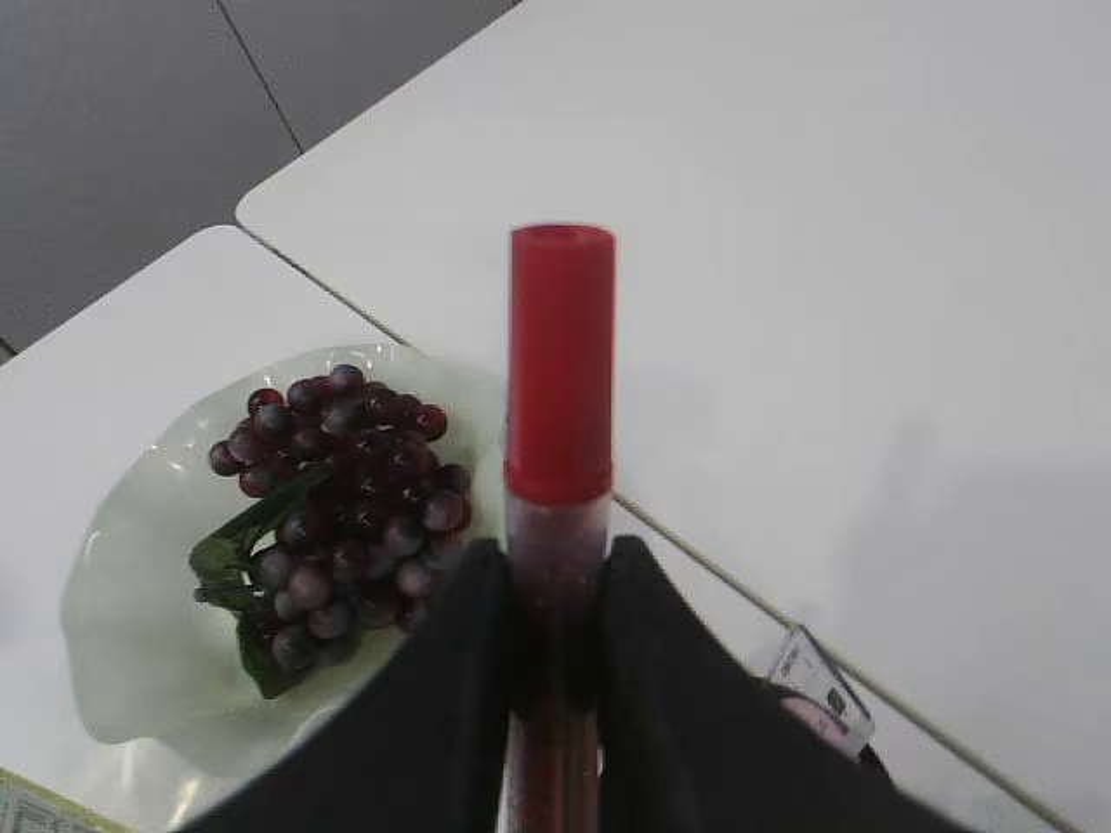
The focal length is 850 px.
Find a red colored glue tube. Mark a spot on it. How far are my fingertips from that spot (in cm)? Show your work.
Where the fingertips would meet: pixel (551, 562), depth ≈ 12.1 cm
Red colored glue tube: pixel (561, 316), depth ≈ 9.0 cm
Ahead = object depth - fingertip depth = 9.0 - 12.1 = -3.1 cm
Right of the fingertips ≈ 0.1 cm
Down from the fingertips ≈ -3.3 cm
Distance = √(ahead² + right² + down²) = √((-3.1)² + 0.1² + (-3.3)²) = 4.5 cm
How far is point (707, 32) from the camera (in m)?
0.701
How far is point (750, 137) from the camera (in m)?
0.596
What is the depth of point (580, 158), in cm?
63.1
